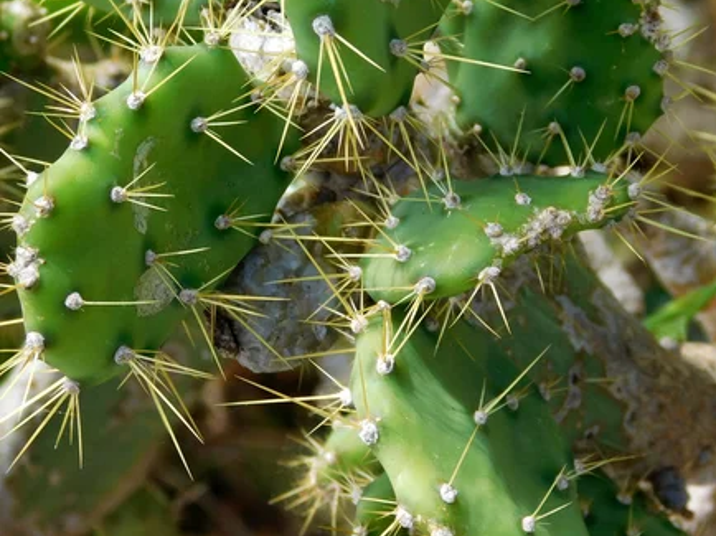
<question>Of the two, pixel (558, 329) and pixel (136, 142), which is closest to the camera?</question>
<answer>Between pixel (136, 142) and pixel (558, 329), the nearer to the camera turns out to be pixel (136, 142).</answer>
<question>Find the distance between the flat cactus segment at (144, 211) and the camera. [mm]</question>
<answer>In camera coordinates, the flat cactus segment at (144, 211) has a depth of 592 millimetres.</answer>
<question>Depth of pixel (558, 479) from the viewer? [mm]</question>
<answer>Relative to the camera, pixel (558, 479) sits at a depth of 633 millimetres.</answer>
